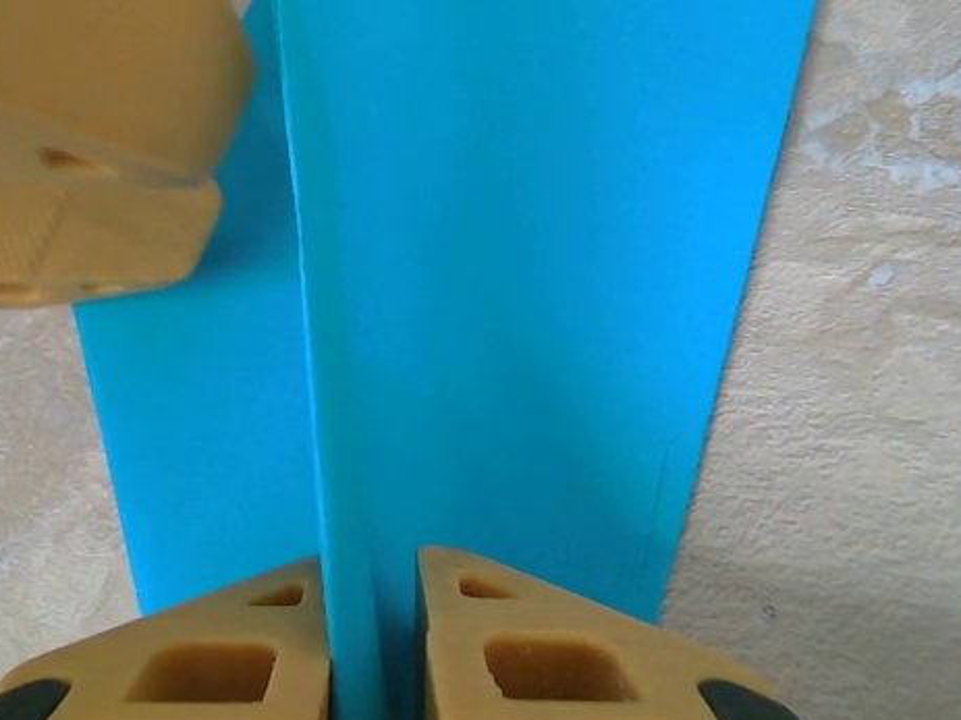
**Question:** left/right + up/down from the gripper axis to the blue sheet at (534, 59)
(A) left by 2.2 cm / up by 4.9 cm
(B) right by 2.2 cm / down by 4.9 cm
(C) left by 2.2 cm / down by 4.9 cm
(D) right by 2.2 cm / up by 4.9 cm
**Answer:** D

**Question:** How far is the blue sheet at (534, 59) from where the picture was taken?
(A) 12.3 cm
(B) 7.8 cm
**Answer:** A

